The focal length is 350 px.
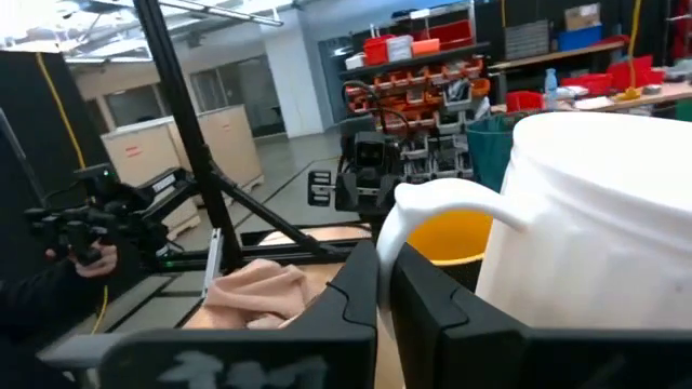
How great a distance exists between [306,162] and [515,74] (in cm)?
288.0

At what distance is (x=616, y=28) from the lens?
140.96 inches

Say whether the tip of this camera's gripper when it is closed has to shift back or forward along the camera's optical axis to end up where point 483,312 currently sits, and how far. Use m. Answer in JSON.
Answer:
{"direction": "back", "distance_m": 0.047}

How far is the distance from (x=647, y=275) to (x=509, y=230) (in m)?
0.03

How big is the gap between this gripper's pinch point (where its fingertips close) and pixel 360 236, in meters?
0.73

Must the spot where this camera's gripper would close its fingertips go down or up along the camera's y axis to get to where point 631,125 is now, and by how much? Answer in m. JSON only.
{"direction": "up", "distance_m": 0.042}

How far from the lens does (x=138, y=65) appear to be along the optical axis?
4636mm

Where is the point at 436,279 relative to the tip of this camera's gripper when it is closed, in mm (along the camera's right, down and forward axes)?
(9, 0, -32)

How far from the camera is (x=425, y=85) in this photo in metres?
2.09

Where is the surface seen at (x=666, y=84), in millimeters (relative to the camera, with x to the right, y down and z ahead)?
(1855, -650, 2021)

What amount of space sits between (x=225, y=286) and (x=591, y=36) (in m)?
4.26

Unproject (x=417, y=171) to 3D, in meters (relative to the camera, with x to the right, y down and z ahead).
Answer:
(0.453, -0.163, 2.276)

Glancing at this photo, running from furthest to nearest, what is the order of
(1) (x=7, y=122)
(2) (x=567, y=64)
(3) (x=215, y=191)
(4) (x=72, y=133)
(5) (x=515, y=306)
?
(2) (x=567, y=64)
(4) (x=72, y=133)
(1) (x=7, y=122)
(3) (x=215, y=191)
(5) (x=515, y=306)

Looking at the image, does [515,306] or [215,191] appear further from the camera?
[215,191]

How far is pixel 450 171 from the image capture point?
2.21 meters

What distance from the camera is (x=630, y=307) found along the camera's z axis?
0.08m

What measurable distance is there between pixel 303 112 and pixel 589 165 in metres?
5.75

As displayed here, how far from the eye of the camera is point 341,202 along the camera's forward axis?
0.51m

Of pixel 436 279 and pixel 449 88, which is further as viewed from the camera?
pixel 449 88

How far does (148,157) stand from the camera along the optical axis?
3.25m

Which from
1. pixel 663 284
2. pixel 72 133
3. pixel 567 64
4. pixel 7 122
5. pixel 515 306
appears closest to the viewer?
pixel 663 284

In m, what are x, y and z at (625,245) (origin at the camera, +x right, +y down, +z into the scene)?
(0.063, 0.011, 0.078)

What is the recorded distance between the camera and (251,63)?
542.2cm

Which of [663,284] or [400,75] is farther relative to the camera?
[400,75]

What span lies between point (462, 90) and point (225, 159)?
2820 mm

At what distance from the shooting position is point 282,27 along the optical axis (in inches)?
209.75

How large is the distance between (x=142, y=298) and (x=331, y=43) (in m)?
4.31
